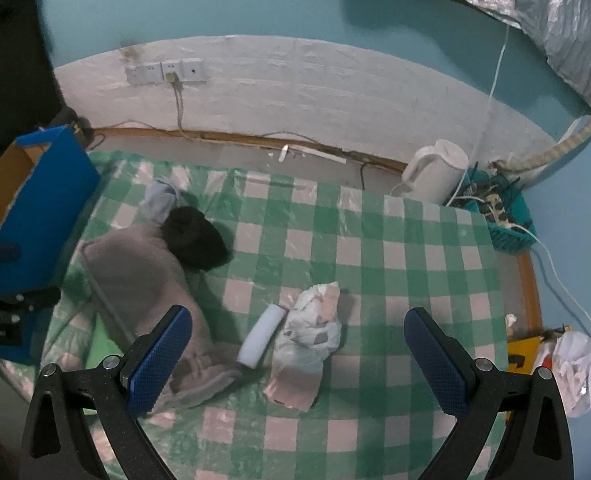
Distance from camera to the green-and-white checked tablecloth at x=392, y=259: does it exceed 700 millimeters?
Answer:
no
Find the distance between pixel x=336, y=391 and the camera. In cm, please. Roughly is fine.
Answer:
I'd say 22 centimeters.
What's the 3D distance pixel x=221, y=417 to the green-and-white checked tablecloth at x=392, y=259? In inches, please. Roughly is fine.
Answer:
Approximately 10 inches.
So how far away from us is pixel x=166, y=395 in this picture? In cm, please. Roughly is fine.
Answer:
That's 14 centimeters.
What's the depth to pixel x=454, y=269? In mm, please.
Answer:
Roughly 288 millimeters.
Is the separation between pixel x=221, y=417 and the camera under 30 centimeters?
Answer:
yes
